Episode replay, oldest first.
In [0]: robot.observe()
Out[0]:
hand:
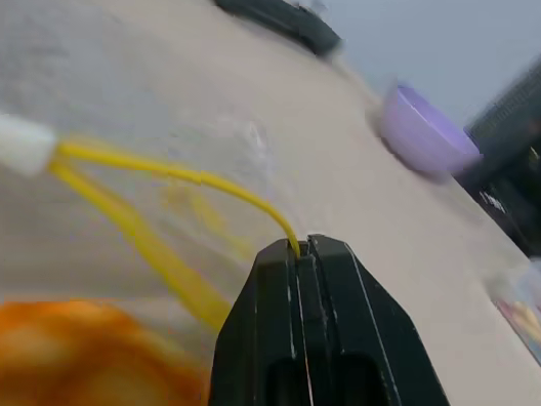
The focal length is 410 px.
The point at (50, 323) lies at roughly 9.4cm from the camera.
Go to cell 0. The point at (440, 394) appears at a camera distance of 5.8cm.
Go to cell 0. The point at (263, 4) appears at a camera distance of 47.7cm.
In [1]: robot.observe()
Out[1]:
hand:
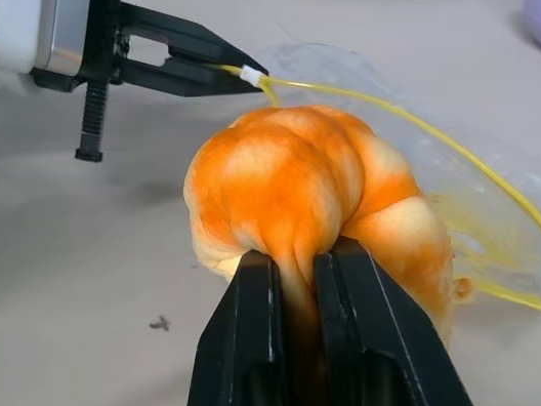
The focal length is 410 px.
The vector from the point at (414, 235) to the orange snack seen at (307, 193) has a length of 3.3cm.
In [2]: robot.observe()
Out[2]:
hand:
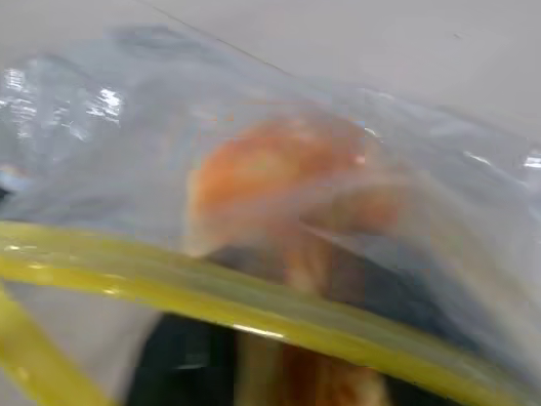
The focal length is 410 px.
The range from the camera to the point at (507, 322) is 12.4cm.
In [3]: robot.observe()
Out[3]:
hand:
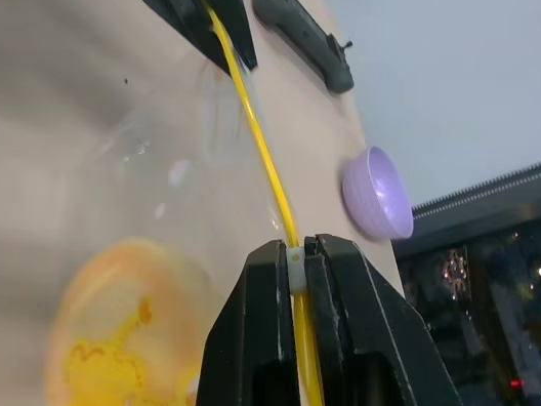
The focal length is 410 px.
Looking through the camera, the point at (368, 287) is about 7.0cm away.
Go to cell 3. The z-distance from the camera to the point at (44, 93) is 21.8cm.
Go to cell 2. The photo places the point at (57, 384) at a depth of 10.5cm.
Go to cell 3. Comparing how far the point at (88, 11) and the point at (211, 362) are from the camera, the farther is the point at (88, 11).
